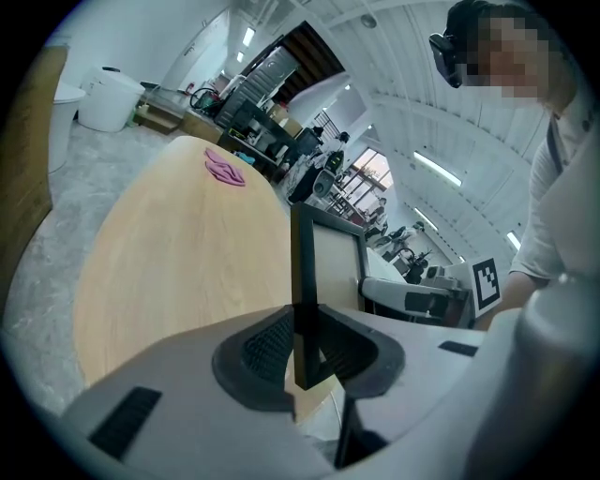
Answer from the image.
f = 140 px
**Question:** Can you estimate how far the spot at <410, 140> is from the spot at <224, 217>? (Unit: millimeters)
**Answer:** Looks like 4048 mm.

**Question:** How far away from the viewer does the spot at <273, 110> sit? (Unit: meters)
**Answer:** The spot at <273, 110> sits about 1.976 m away.

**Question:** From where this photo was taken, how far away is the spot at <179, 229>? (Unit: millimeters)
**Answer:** Estimated at 198 mm.

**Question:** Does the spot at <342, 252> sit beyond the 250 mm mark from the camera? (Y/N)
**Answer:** N.

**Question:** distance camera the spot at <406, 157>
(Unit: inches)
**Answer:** Estimated at 121.3 in.

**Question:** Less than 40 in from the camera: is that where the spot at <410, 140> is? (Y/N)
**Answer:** N.

